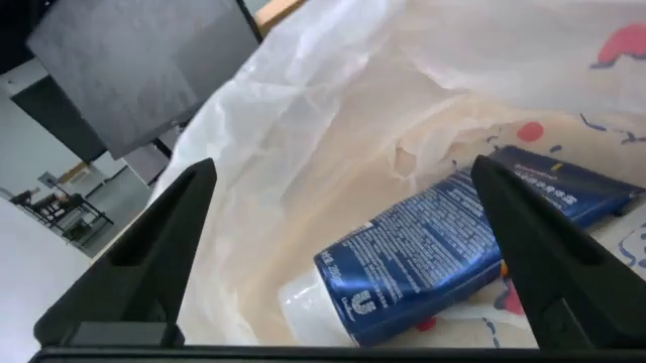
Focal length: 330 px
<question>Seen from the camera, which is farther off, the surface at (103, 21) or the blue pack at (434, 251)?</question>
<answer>the surface at (103, 21)</answer>
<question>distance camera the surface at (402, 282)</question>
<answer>0.173 m</answer>
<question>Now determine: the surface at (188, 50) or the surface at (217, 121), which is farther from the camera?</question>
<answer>the surface at (188, 50)</answer>
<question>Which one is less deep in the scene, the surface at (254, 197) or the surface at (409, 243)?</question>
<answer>the surface at (409, 243)</answer>
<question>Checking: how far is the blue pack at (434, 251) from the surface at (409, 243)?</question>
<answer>0.015 m</answer>
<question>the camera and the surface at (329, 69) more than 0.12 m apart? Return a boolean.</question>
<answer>true</answer>
